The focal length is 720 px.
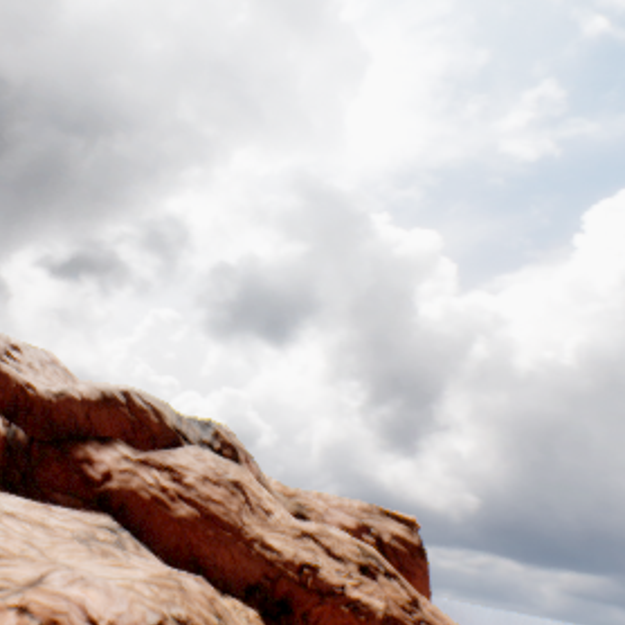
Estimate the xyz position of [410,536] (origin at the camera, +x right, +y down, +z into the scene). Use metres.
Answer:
(5.11, 12.93, 46.11)

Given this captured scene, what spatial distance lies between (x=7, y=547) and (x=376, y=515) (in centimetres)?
2861

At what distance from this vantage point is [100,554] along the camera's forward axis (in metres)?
22.8

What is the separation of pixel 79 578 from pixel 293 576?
509 inches

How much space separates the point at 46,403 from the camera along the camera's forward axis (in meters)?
30.4

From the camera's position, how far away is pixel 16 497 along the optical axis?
84.0 feet

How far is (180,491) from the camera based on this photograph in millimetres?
31049

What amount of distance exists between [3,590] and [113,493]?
11142mm

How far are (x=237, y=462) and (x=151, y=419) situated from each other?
5443 millimetres

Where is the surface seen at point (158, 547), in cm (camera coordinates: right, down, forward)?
(-623, 907, 2856)

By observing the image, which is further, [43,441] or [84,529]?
[43,441]

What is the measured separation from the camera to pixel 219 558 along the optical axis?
29442 mm

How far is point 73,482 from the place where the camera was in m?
28.6

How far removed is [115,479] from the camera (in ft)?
96.6

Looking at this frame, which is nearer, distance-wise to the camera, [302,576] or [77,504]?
[77,504]

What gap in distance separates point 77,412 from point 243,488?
8232mm

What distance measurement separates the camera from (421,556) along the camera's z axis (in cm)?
4519

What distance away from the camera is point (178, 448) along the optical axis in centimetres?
3427

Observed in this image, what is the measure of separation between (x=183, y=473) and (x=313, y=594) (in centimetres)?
707

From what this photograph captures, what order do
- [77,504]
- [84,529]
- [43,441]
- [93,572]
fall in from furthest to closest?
[43,441]
[77,504]
[84,529]
[93,572]

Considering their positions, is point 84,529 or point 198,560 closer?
point 84,529

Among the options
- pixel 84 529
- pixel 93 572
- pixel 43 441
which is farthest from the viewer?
pixel 43 441

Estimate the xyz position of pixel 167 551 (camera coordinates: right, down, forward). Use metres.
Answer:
(-5.89, 9.23, 28.64)
